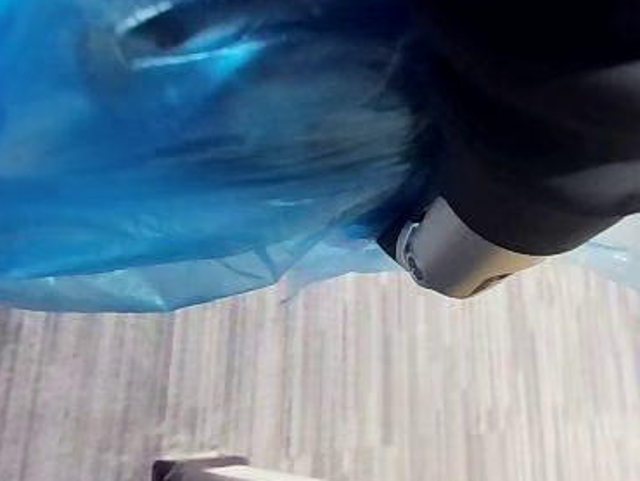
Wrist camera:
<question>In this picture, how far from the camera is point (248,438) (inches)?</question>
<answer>Maybe 29.8 inches.</answer>
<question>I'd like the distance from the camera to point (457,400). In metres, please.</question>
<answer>That's 1.100 metres.</answer>
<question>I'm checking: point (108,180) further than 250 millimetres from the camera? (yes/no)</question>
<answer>No.</answer>
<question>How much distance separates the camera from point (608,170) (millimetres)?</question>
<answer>Roughly 69 millimetres from the viewpoint.</answer>
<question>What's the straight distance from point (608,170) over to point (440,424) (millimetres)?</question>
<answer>About 1074 millimetres.</answer>
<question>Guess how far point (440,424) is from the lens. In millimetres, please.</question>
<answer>Estimated at 1054 millimetres.</answer>
